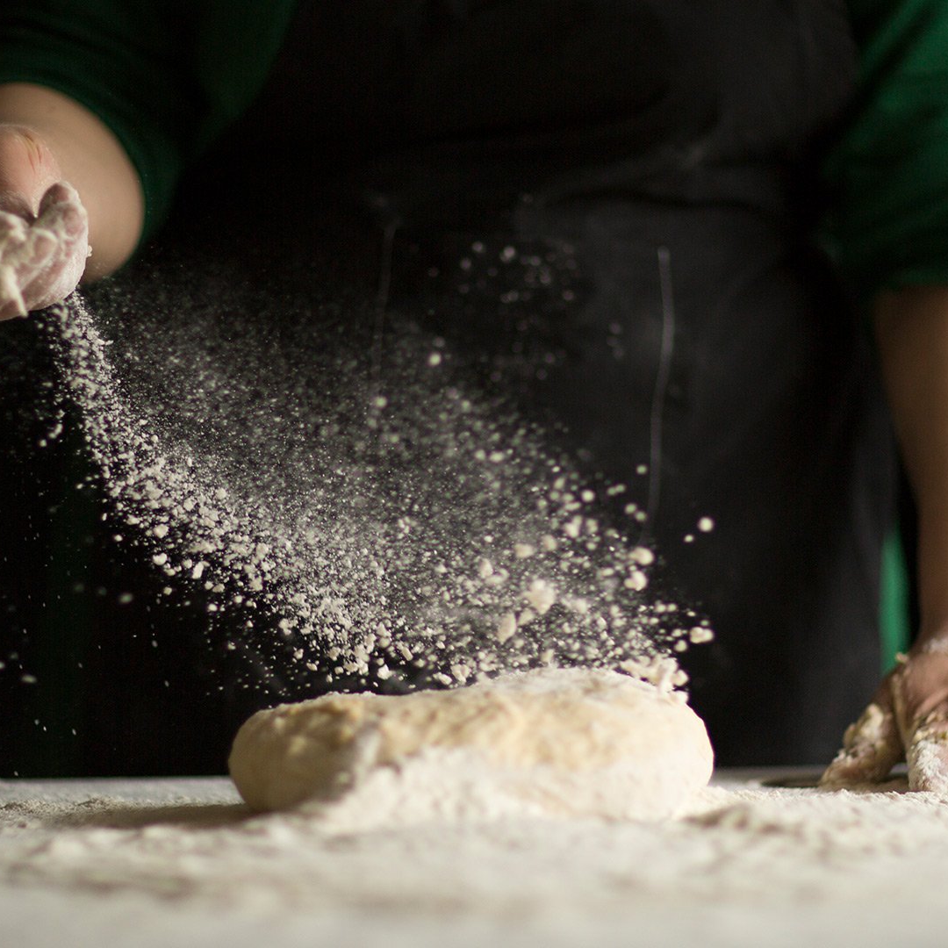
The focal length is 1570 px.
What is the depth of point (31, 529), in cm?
96.6
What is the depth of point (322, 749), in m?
0.713
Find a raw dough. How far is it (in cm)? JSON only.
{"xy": [481, 751], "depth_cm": 70.3}
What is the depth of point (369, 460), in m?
0.963
